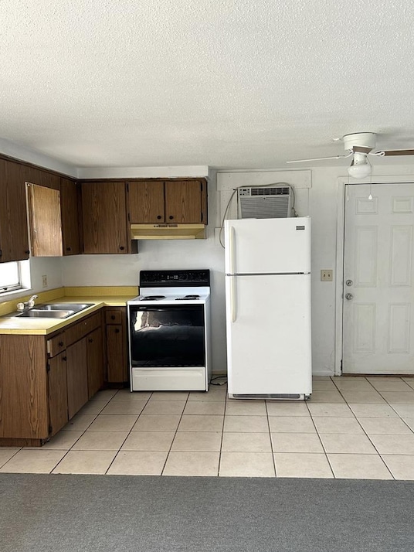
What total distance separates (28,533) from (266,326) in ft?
8.12

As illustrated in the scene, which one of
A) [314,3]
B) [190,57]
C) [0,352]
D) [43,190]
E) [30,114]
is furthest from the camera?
[43,190]

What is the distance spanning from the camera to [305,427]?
3664mm

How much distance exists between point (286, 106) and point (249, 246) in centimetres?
174

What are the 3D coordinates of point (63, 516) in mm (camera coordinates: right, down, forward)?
(-766, 1286, 2541)

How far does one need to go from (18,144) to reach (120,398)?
2337 mm

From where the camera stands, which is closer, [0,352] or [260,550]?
[260,550]

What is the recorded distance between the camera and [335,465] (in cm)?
306

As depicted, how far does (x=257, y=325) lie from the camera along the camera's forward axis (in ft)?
13.9

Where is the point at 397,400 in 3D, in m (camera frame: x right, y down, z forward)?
(1.69, 1.10, 4.25)

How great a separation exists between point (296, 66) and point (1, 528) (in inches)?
103

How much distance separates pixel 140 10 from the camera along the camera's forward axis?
1481 millimetres

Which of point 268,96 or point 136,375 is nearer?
point 268,96

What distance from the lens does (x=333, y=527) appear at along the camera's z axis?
2.41 metres

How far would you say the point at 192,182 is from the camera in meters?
4.67

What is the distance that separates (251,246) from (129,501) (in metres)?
2.30

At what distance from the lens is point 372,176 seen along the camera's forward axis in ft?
15.6

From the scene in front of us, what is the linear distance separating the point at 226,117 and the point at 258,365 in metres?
2.27

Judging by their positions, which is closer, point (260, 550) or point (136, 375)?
point (260, 550)

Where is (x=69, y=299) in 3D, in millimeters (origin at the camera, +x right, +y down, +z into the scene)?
(-1404, 243, 4937)

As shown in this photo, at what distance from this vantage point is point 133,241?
492 cm

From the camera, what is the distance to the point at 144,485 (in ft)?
9.36

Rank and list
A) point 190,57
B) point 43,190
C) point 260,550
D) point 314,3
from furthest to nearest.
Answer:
point 43,190 → point 260,550 → point 190,57 → point 314,3
